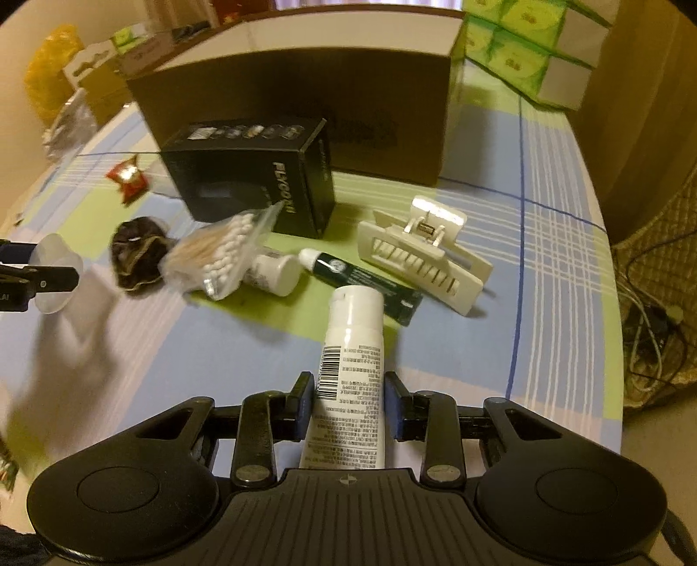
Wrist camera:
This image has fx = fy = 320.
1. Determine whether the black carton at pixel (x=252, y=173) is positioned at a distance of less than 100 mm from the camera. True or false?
false
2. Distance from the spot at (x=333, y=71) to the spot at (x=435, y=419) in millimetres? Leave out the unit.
227
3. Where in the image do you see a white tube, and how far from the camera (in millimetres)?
(x=350, y=370), 130 mm
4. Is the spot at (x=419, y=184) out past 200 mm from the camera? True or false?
true
